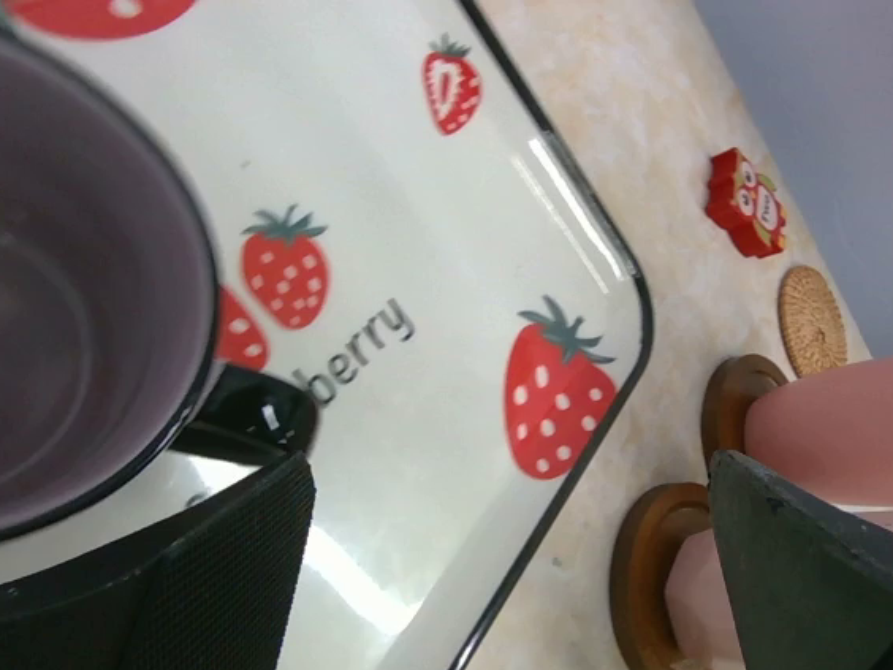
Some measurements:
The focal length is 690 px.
Q: If someone pokes the right side of the mauve cup near (26, 373) from the camera's perspective, does it slide closer or farther with respect to the pink cup near (865, 431)?
A) farther
B) closer
A: A
Q: Would the horizontal pixel coordinate of the centre be smaller than that of the pink cup near (865, 431)?
A) no
B) yes
A: B
Q: If this photo were flipped horizontally, which side would the red owl block near (743, 209) be on, left or right?
A) left
B) right
A: A
Q: Cutting a strip off one side of this photo to lose the red owl block near (743, 209) but keep the mauve cup near (26, 373), which side should I cut, left or right?
A) left
B) right
A: B
